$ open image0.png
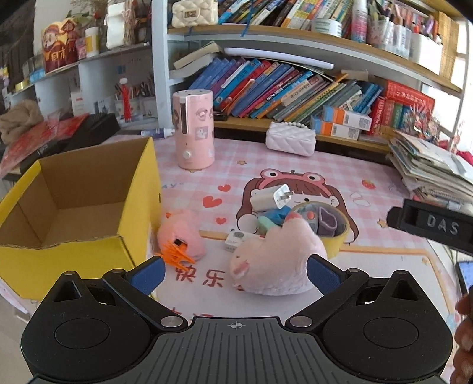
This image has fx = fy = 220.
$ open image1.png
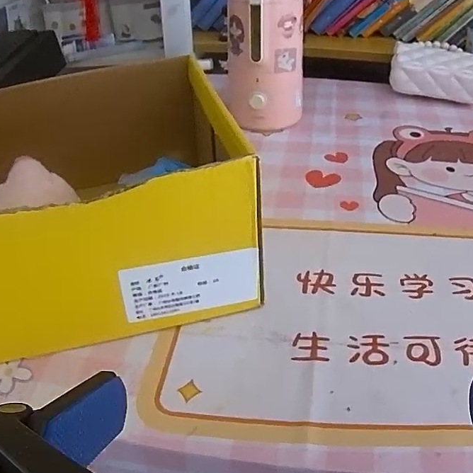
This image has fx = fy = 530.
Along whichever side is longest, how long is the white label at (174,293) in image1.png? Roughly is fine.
It comes to about 9 cm.
